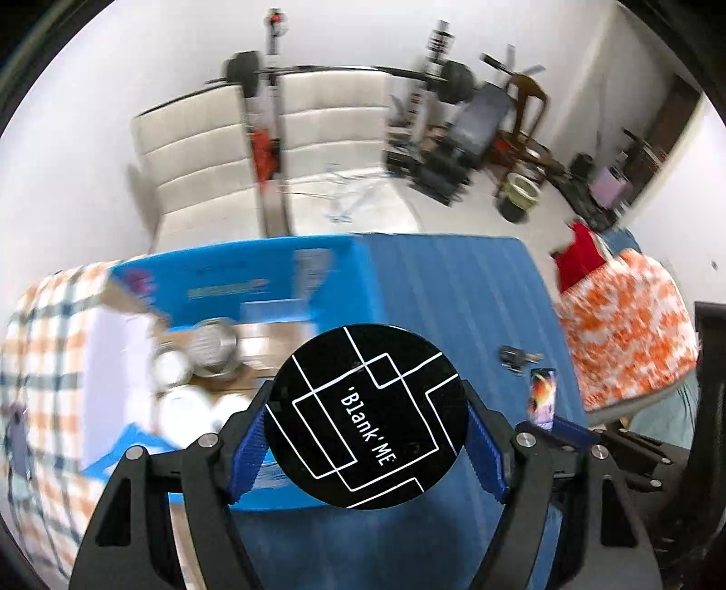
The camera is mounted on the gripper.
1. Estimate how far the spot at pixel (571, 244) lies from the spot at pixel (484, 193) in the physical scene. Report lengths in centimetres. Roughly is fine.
Approximately 74 cm.
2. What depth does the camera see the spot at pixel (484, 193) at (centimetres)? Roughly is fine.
The depth is 175 cm.
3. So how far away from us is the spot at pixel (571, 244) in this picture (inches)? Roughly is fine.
Roughly 51 in.
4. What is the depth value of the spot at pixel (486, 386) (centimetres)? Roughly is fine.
Around 35 cm.
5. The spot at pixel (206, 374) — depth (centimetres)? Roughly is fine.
28 cm from the camera.
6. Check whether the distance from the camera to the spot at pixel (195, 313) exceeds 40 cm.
no
